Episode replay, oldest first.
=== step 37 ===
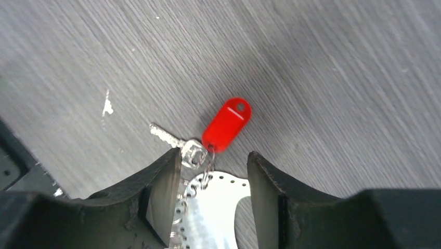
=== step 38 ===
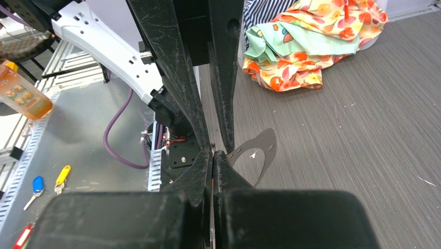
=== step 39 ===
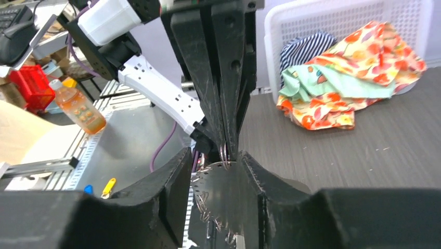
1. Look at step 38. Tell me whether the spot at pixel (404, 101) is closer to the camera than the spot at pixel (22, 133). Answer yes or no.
yes
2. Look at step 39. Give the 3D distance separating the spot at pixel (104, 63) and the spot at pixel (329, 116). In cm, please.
Taking depth into account, the spot at pixel (104, 63) and the spot at pixel (329, 116) are 51.4 centimetres apart.
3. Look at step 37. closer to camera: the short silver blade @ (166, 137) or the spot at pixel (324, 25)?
For the short silver blade @ (166, 137) versus the spot at pixel (324, 25), closer to the camera is the spot at pixel (324, 25).
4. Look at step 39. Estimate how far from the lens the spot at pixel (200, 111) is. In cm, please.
The spot at pixel (200, 111) appears at a camera distance of 47.5 centimetres.
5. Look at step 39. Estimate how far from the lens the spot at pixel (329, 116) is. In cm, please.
From where the picture was taken, the spot at pixel (329, 116) is about 54.8 centimetres away.
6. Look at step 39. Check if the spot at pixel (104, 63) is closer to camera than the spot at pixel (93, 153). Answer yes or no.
yes
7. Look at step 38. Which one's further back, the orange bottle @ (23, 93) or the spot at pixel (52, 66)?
Depth comparison of the orange bottle @ (23, 93) and the spot at pixel (52, 66): the farther is the spot at pixel (52, 66).
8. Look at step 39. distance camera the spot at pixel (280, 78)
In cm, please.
The spot at pixel (280, 78) sits 62.6 centimetres from the camera.
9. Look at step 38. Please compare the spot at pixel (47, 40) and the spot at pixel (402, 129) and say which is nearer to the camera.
Looking at the spot at pixel (47, 40) and the spot at pixel (402, 129), what sits nearer the lens is the spot at pixel (402, 129).
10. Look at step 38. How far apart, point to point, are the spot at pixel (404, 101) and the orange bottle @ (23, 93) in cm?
The spot at pixel (404, 101) and the orange bottle @ (23, 93) sit about 91.8 centimetres from each other.
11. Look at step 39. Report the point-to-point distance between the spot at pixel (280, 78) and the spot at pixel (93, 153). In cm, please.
The actual distance between the spot at pixel (280, 78) and the spot at pixel (93, 153) is close to 61.6 centimetres.
